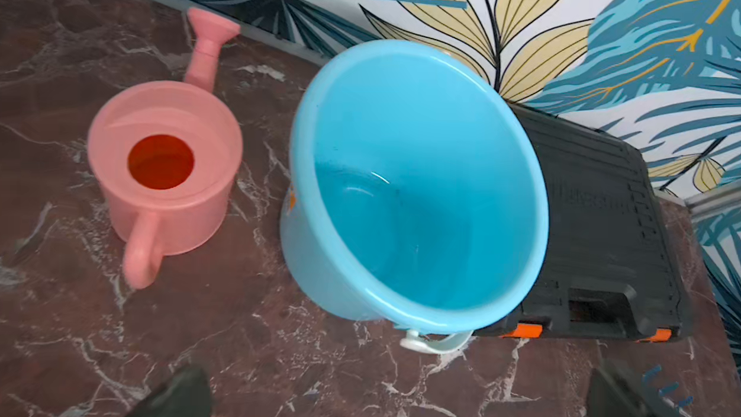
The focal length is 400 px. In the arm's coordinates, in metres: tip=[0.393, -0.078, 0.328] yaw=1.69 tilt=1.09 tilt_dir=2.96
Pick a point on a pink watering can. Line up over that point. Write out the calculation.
Pink watering can: pixel (166, 169)
Spot straight below the gripper: (215, 400)
Offset right in the image ≈ -0.075 m
Offset up in the image ≈ 0.136 m
Image right, in the arm's axes = (cos(yaw), sin(yaw)) = (cos(1.69), sin(1.69)) = (-0.119, 0.993)
Image up, in the arm's axes = (-sin(yaw), cos(yaw)) = (-0.993, -0.119)
Move = offset right · image right + offset up · image up = -0.075 · (-0.119, 0.993) + 0.136 · (-0.993, -0.119) = (-0.126, -0.091) m
Goal = tip + move = (0.393, -0.078) + (-0.126, -0.091) = (0.267, -0.169) m
Distance to move = √((-0.126)² + (-0.091)²) = 0.155 m
Lined up before moving (within 0.02 m)? 0.155 ≥ 0.02, so no
